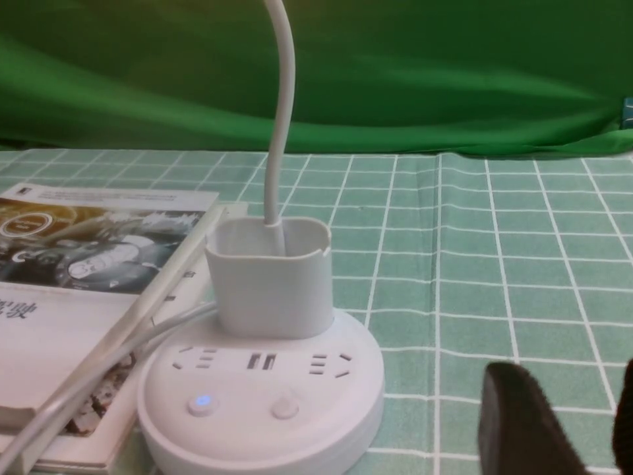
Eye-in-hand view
Operator: Does pixel x=171, y=37 lie beyond 130 centimetres of the camera?
[A] No
[B] Yes
Robot: A
Operator: Say the depth of pixel x=385, y=446.
[A] 7 centimetres
[B] 3 centimetres
[C] 14 centimetres
[D] 31 centimetres
Robot: D
Operator: Camera distance of pixel x=90, y=258?
[A] 26 centimetres
[B] 72 centimetres
[C] 43 centimetres
[D] 16 centimetres
Robot: C
Operator: Is the camera more than 74 centimetres away from pixel x=566, y=189?
[A] Yes
[B] No
Robot: B
Operator: I'd like the distance from the camera to pixel x=415, y=43.
[A] 62 centimetres
[B] 88 centimetres
Robot: A
